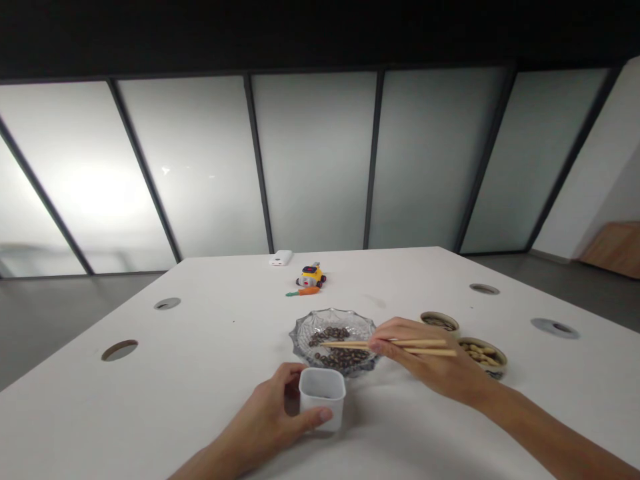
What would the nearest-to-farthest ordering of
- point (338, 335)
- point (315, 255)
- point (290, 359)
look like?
point (290, 359), point (338, 335), point (315, 255)

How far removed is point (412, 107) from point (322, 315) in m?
2.11

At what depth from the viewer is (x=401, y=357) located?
257 mm

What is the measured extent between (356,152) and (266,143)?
2.513ft

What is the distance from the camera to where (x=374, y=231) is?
2317 millimetres

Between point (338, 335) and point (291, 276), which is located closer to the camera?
point (338, 335)

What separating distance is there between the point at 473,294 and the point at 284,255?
2.175 ft

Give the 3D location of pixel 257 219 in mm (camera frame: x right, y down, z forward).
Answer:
(-619, -270, 1991)

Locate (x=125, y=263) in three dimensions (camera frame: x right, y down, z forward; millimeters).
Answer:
(-2474, 401, 2379)

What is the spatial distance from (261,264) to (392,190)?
1.72 m

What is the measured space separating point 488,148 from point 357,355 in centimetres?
247.0

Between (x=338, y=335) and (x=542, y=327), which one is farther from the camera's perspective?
(x=542, y=327)

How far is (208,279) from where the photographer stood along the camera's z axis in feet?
2.37

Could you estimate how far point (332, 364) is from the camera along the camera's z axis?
15.18 inches

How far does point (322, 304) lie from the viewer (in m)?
0.57

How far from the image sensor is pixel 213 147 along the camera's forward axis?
1620 mm

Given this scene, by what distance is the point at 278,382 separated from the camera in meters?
0.28

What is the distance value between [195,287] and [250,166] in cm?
154.2

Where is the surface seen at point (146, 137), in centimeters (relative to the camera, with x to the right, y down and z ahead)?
(-142.2, -111.2, 155.6)

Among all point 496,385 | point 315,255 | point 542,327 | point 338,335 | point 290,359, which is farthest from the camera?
point 315,255

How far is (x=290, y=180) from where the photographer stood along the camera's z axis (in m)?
1.87

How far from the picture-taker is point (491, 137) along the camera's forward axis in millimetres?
1891

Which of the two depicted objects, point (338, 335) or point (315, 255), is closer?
point (338, 335)
